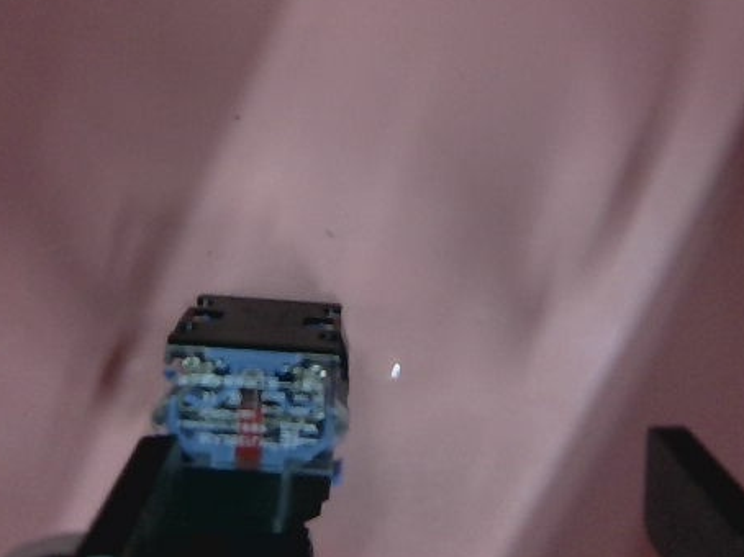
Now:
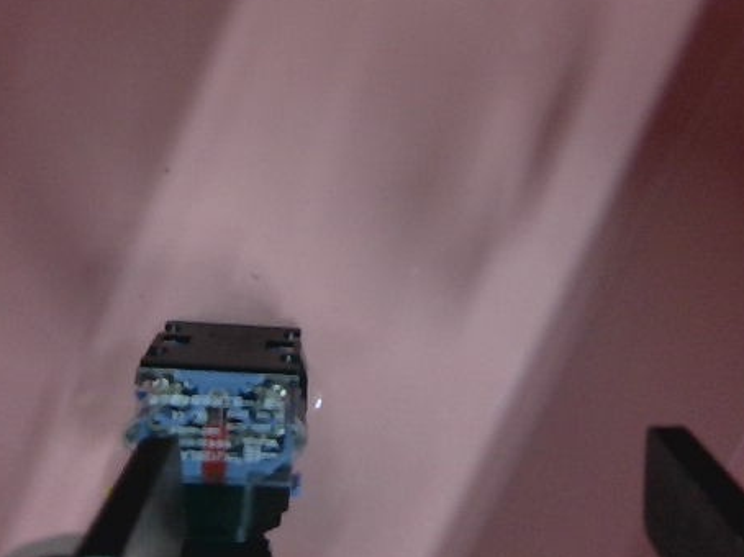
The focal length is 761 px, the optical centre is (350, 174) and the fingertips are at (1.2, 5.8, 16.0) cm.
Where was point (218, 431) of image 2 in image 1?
[253, 414]
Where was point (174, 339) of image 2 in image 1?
[206, 315]
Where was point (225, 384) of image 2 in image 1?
[260, 363]
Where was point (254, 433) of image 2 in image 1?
[292, 416]
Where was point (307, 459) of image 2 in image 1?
[349, 445]
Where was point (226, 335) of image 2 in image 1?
[262, 310]
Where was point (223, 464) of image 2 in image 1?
[258, 449]
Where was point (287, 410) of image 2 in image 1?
[327, 392]
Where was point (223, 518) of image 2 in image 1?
[258, 507]
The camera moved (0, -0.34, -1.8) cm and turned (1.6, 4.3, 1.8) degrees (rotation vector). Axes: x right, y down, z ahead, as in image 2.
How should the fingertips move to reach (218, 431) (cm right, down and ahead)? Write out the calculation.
Same point in image 1: (253, 414)
Lens distortion: small
Corrected for the turn = (253, 414) rotated by (-1.6, -4.3, -1.8) degrees = (201, 445)
Disparity in x = 201 - 218 = -17 px
Pixels from centre = 201 - 350 = -149 px
Depth = (focal length · move right - pixels from centre · move ahead) / disparity = (761 · 0 - (-149) · (-1.8)) / (-17) = (0 - 268.2) / (-17) = -268.2 / (-17) = 15.8 cm
Right of the camera = (x - centre x) · depth / focal length = (218 - 350) · 15.8 / 761 = -2.7 cm
Down from the camera = (y - centre y) · depth / focal length = (431 - 174) · 15.8 / 761 = 5.3 cm
Offset = (right, down, depth) - fingertips = (-2.7, 5.3, 15.8) - (1.2, 5.8, 16.0) = (-3.9, -0.5, -0.2) cm
Between the fingers? maybe
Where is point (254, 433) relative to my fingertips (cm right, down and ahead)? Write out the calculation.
Same point in image 1: (292, 416)
Lens distortion: small
Corrected for the turn = (292, 416) rotated by (-1.6, -4.3, -1.8) degrees = (241, 444)
Disparity in x = 241 - 254 = -13 px
Pixels from centre = 241 - 350 = -109 px
Depth = (focal length · move right - pixels from centre · move ahead) / disparity = (761 · 0 - (-109) · (-1.8)) / (-13) = (0 - 196.2) / (-13) = -196.2 / (-13) = 15.1 cm
Right of the camera = (x - centre x) · depth / focal length = (254 - 350) · 15.1 / 761 = -1.9 cm
Down from the camera = (y - centre y) · depth / focal length = (433 - 174) · 15.1 / 761 = 5.1 cm
Offset = (right, down, depth) - fingertips = (-1.9, 5.1, 15.1) - (1.2, 5.8, 16.0) = (-3.1, -0.7, -0.9) cm
Between the fingers? maybe
